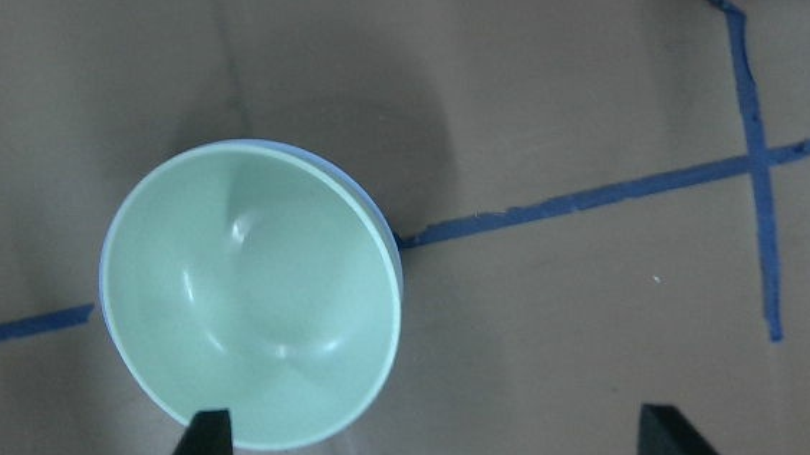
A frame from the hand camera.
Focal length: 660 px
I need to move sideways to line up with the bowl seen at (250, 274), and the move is 8.2 cm to the left.
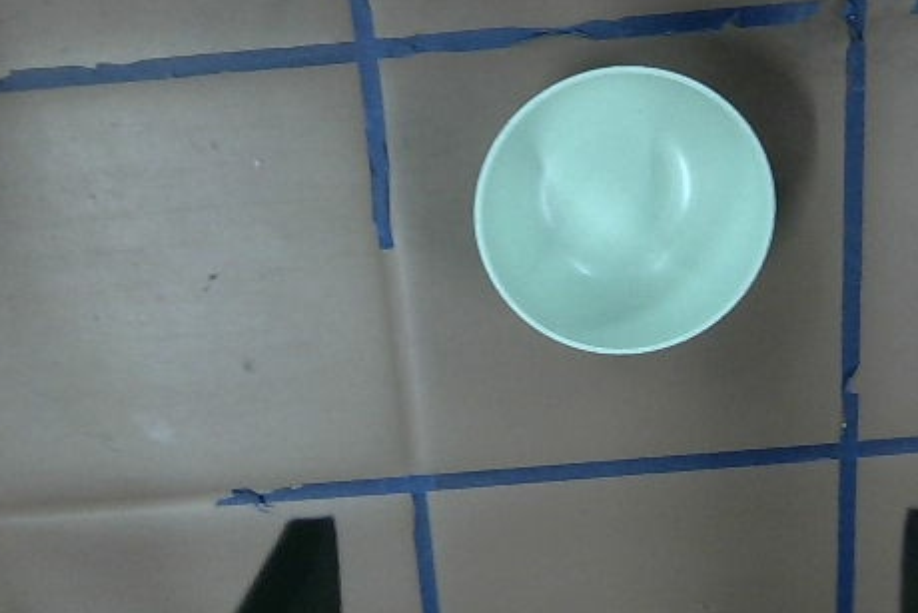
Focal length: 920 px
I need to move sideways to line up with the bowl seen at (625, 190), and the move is 2.4 cm to the right.
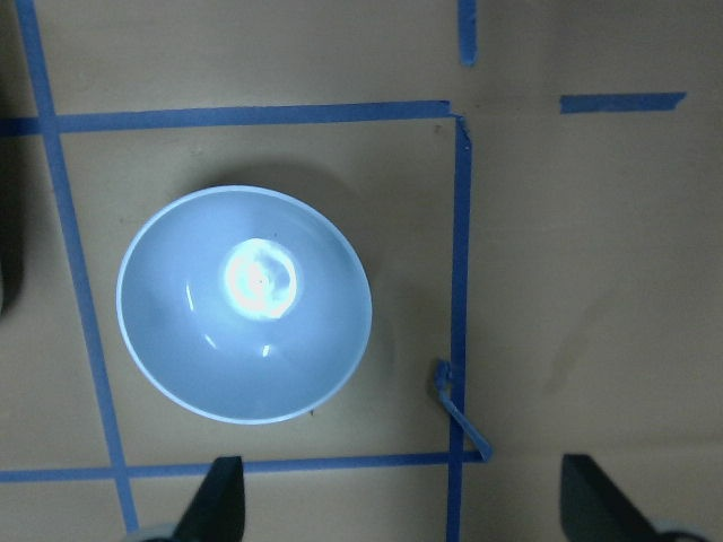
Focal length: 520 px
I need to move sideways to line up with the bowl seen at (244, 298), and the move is 8.8 cm to the left.
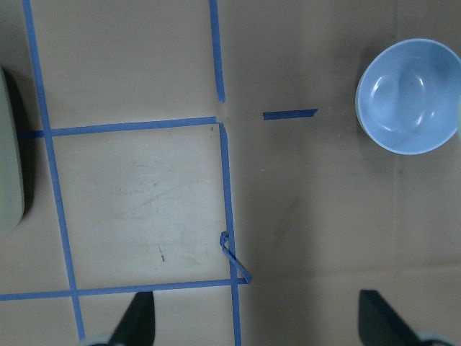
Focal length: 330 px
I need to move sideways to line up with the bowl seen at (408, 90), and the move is 22.2 cm to the right.
